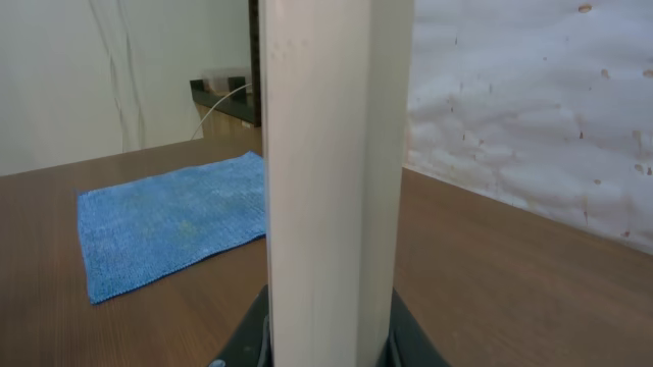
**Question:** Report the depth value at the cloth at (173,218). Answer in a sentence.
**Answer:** From the look of it, the cloth at (173,218) is 44.9 centimeters from the camera.

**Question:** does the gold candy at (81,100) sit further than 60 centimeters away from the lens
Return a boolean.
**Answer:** I can't tell, because I don't see any gold candy.

